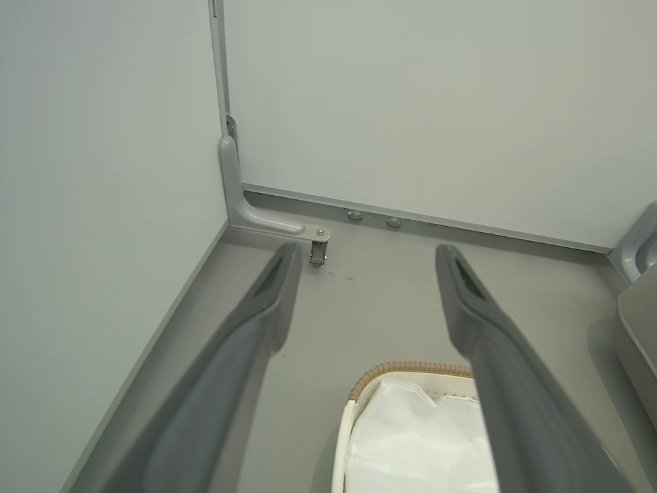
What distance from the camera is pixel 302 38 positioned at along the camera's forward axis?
1.853 ft

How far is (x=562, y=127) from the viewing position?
594 millimetres

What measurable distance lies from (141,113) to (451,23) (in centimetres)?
48.7

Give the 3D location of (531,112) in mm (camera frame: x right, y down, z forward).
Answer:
(386, -256, 587)

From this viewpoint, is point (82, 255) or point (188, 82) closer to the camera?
point (82, 255)

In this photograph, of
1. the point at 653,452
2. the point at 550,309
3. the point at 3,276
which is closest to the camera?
the point at 3,276

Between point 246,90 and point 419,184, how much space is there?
0.402m

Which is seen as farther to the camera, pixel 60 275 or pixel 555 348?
pixel 555 348

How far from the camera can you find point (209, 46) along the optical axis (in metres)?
0.477

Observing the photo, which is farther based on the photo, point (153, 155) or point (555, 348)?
point (555, 348)

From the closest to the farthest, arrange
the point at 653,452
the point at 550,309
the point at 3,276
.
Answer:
the point at 3,276
the point at 653,452
the point at 550,309

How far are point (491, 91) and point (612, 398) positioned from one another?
60.8 cm

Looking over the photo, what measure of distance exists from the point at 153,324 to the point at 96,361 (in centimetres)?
10.7

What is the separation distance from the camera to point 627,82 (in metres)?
0.524

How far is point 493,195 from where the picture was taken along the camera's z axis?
71.3cm

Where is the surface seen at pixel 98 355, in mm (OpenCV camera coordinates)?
(-250, 119, 379)

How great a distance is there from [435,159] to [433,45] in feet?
0.712

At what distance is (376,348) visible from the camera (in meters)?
0.598

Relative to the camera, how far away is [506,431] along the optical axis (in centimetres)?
5.9

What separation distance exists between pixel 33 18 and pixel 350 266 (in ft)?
1.998

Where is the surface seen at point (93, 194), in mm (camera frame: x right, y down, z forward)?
(-222, -49, 328)

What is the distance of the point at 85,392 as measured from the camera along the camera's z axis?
1.208 ft

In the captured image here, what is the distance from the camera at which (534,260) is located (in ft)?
2.677
